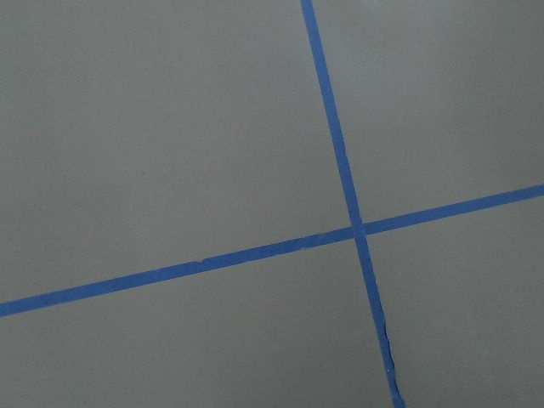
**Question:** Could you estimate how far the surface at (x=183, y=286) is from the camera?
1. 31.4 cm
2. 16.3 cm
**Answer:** 1

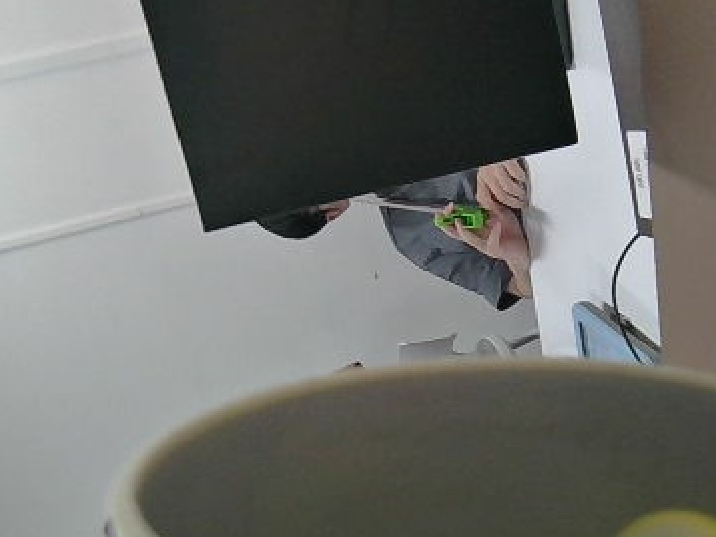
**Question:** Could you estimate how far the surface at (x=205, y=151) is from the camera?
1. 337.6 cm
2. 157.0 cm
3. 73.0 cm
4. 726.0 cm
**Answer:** 3

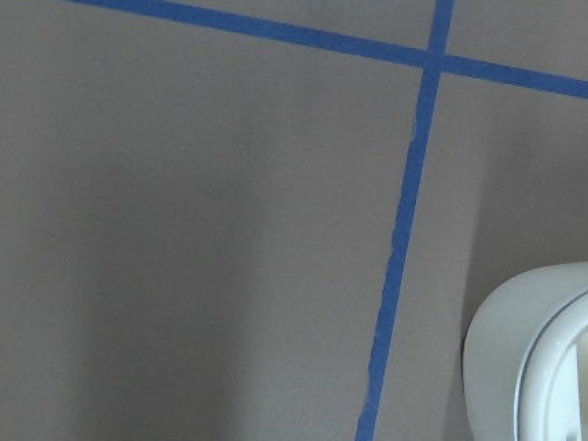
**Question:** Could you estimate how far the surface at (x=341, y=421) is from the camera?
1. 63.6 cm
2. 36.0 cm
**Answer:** 2

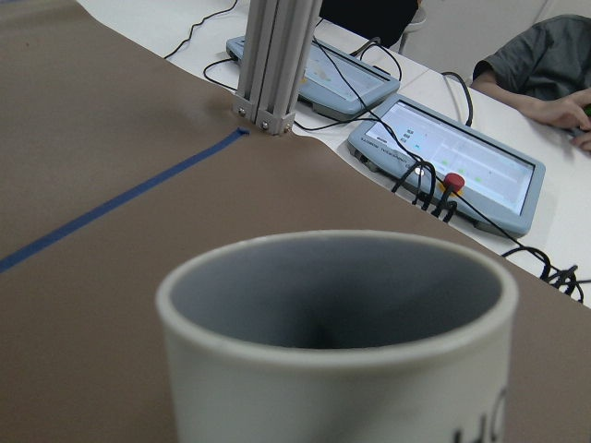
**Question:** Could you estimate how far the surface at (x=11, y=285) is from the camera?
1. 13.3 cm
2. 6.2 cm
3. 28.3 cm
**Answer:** 3

